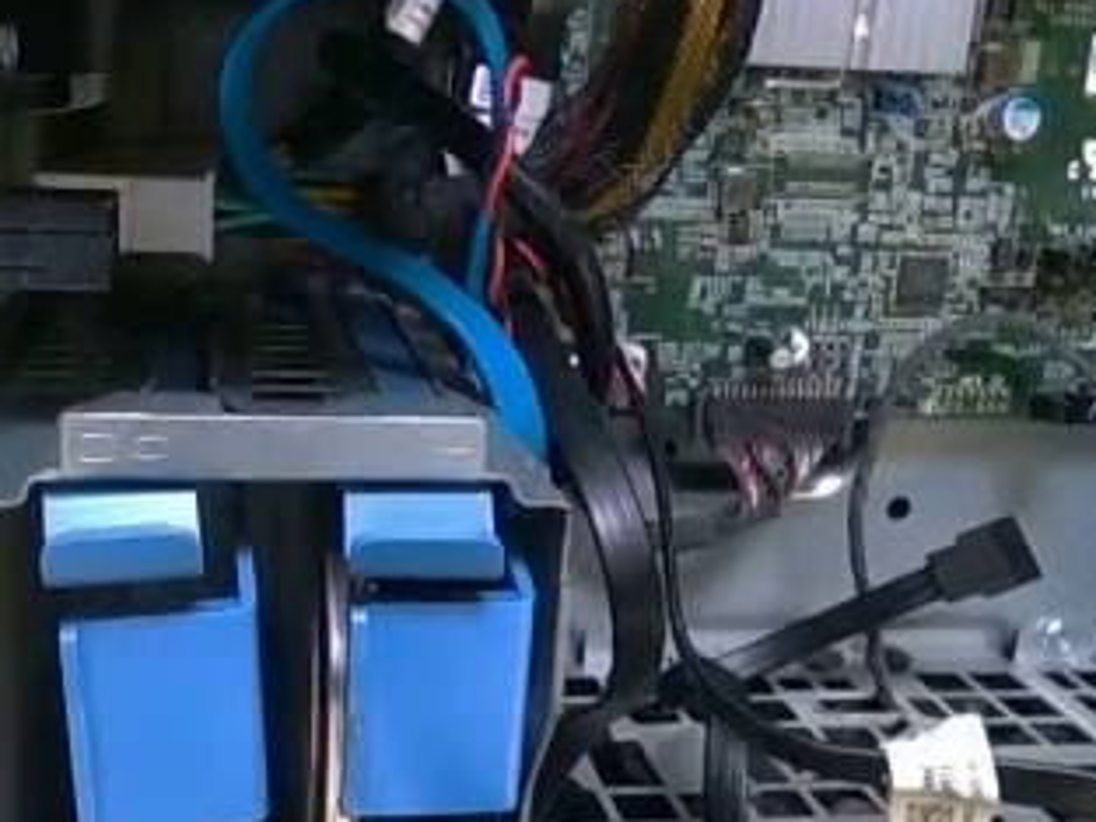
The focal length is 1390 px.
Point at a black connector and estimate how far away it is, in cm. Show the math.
Position in the image: (989, 561)
Edge pixels: (931, 582), (1026, 546)
Apparent size = sqrt((1026 - 931)^2 + (582 - 546)^2) = 102 px
Physical size: about 1.9 cm
Distance = focal length * physical size / apparent size = 1390 * 1.9 / 102 = 25.9 cm
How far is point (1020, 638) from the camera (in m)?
0.328
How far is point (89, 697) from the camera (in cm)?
14.8
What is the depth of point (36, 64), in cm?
15.8
